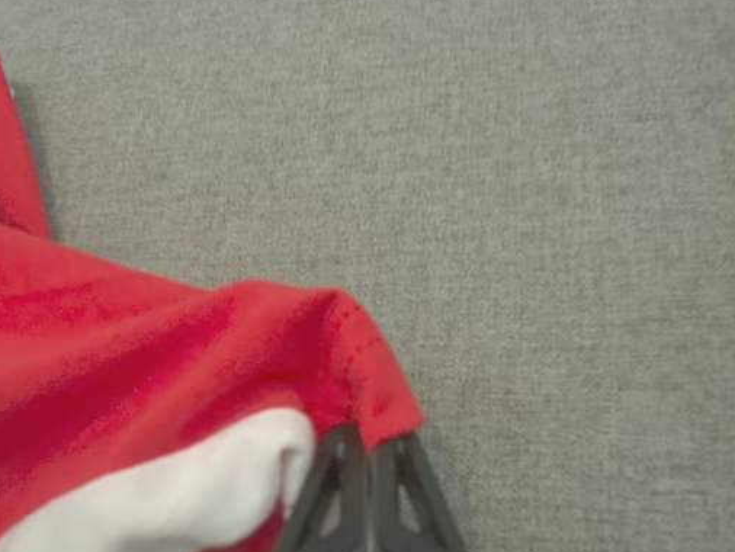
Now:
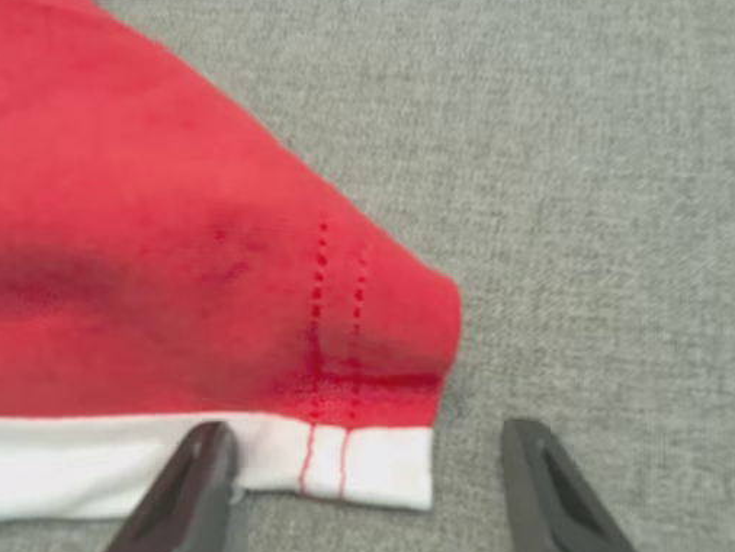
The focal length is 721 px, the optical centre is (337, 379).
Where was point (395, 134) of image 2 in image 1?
hidden
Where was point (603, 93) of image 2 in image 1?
[514, 257]
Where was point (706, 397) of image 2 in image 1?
out of view
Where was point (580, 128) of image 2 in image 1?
[495, 300]
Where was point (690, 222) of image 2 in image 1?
[596, 396]
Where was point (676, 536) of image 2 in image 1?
out of view
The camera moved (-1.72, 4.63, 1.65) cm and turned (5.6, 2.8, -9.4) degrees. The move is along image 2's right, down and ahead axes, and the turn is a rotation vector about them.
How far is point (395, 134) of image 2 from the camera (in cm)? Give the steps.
Match in image 1: hidden, so can't triangulate
Depth ≈ 12.8 cm
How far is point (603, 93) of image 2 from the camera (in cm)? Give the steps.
Match in image 1: (514, 257)
Lens distortion: small
With the camera's turn undone = (514, 257) rotated by (-5.6, -2.8, 9.4) degrees = (487, 356)
Disparity in y = 356 - 93 = 263 px
Pixels from centre = 356 - 379 = -23 px
Depth = (focal length * move down - pixels from centre * move ahead) / disparity = (721 * 4.63 - (-23) * 1.65) / 263 = (3338.23 - (-37.95)) / 263 = 3376.18 / 263 = 12.8 cm
